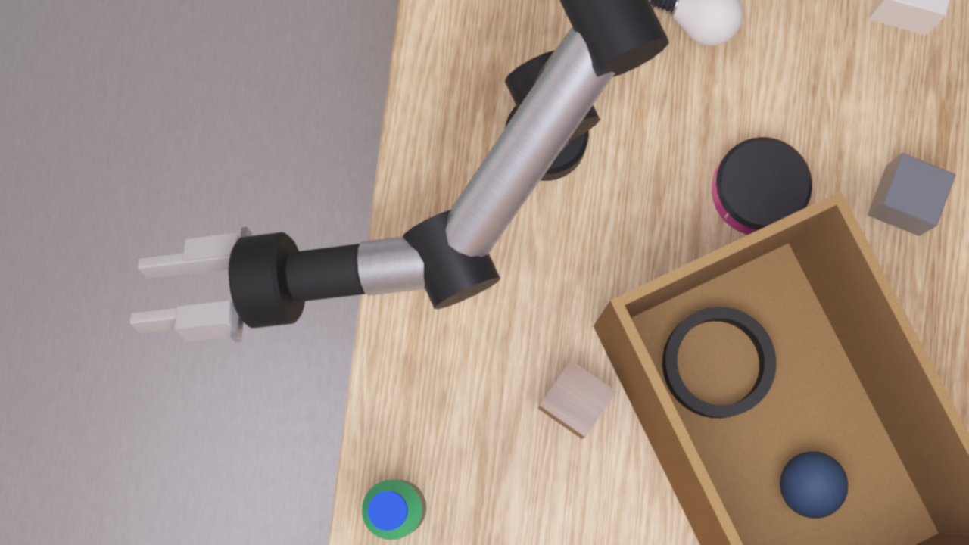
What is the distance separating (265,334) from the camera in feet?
6.265

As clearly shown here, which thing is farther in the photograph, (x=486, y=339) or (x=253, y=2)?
(x=253, y=2)

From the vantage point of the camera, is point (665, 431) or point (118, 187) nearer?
point (665, 431)

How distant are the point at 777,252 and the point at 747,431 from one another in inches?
6.44

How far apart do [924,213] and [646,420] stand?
0.992ft

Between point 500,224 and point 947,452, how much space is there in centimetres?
39.5

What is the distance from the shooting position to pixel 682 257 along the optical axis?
1.195 meters

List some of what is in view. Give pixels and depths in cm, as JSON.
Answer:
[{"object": "block", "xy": [577, 400], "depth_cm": 112.7}, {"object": "bottle", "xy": [394, 509], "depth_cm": 102.2}]

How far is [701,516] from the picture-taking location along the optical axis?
1069mm

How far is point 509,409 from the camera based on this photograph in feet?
3.850

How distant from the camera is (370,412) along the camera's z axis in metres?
1.173

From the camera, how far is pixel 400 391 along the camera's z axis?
1.176m

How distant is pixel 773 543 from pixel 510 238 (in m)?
0.354

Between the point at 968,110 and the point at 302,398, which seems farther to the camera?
the point at 302,398

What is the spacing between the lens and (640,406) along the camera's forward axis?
44.32 inches

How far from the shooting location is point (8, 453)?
1.884 m

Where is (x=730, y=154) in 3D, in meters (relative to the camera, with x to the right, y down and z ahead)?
(0.218, -0.104, 1.174)

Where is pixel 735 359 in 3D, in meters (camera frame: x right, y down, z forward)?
(0.223, 0.078, 1.177)
